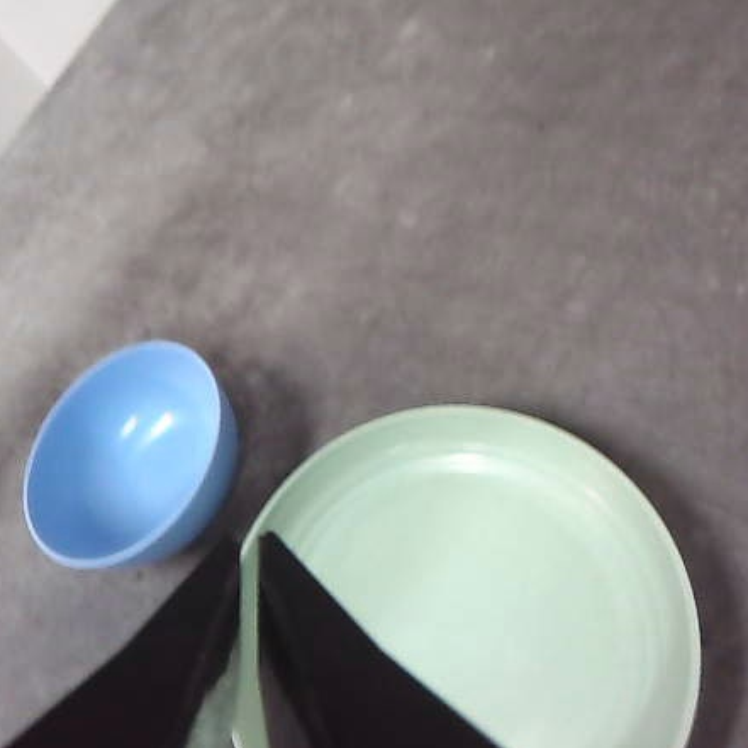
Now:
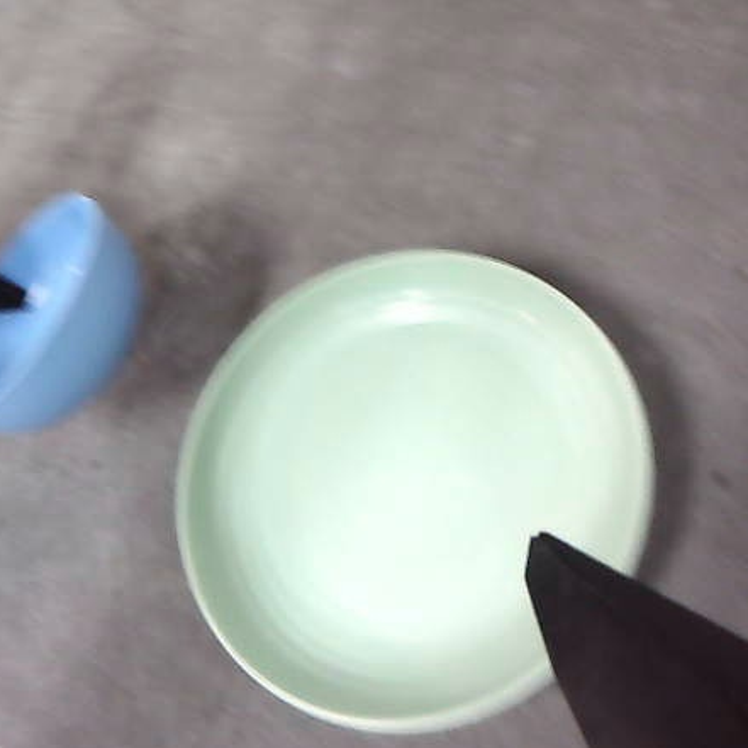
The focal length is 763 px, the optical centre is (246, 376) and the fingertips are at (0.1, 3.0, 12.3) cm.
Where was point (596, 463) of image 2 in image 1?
[647, 643]
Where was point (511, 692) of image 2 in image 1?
out of view
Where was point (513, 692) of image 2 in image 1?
out of view
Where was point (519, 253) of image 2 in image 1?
[574, 417]
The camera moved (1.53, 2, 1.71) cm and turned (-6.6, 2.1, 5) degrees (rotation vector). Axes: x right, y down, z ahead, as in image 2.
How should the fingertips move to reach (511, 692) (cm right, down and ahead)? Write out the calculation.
Match in image 1: out of view, so can't triangulate
Depth by eye ≈ 26.5 cm
Right of the camera = (x - centre x) × depth / focal length = (511 - 246) × 26.5 / 763 = 9.2 cm
Down from the camera = (y - centre y) × depth / focal length = (692 - 376) × 26.5 / 763 = 11.0 cm
From the fingertips = (right, down, depth) - fingertips = (9.2, 11.0, 26.5) - (0.1, 3.0, 12.3) = (9.1, 8.0, 14.2) cm
If I closed now, would that point be between the fingertips? no
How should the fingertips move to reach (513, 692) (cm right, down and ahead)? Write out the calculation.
Match in image 1: out of view, so can't triangulate
Depth by eye ≈ 26.5 cm
Right of the camera = (x - centre x) × depth / focal length = (513 - 246) × 26.5 / 763 = 9.3 cm
Down from the camera = (y - centre y) × depth / focal length = (692 - 376) × 26.5 / 763 = 11.0 cm
From the fingertips = (right, down, depth) - fingertips = (9.3, 11.0, 26.5) - (0.1, 3.0, 12.3) = (9.2, 8.0, 14.2) cm
If I closed now, would that point be between the fingertips? no
